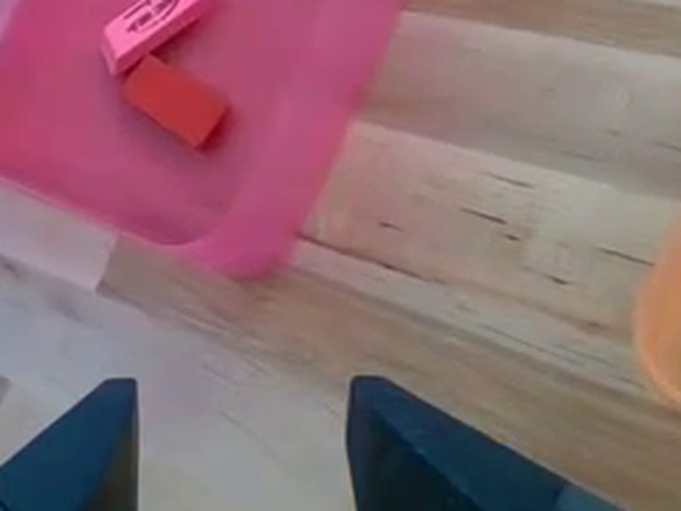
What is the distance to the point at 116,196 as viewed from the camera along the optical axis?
12.70 inches

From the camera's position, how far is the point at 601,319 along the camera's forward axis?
270mm

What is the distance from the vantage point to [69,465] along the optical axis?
0.07m

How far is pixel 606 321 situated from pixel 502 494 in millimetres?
202

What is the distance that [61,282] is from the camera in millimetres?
318

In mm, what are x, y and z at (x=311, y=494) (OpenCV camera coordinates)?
(-10, 77, 274)

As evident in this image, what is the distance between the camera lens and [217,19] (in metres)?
0.33

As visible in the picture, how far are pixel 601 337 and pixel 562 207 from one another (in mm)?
42

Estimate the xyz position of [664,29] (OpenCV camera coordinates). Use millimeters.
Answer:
(98, -71, 290)

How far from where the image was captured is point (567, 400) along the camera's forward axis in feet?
0.87

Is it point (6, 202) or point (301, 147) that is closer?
point (301, 147)

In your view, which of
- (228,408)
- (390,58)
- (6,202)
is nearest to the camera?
(228,408)

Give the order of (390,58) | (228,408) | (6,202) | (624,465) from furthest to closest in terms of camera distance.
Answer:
(6,202), (390,58), (228,408), (624,465)

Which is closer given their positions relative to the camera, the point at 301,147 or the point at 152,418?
the point at 301,147

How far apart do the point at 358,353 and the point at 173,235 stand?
0.08 m

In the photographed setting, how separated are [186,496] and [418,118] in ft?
0.50

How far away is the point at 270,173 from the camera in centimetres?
25.2

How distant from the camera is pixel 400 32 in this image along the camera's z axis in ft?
1.02

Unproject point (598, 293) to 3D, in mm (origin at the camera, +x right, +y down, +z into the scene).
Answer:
(75, 11, 272)

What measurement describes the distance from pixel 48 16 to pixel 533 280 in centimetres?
23.1

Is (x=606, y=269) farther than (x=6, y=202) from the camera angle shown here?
No

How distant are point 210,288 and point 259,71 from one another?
85 mm

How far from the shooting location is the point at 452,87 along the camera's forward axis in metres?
0.30
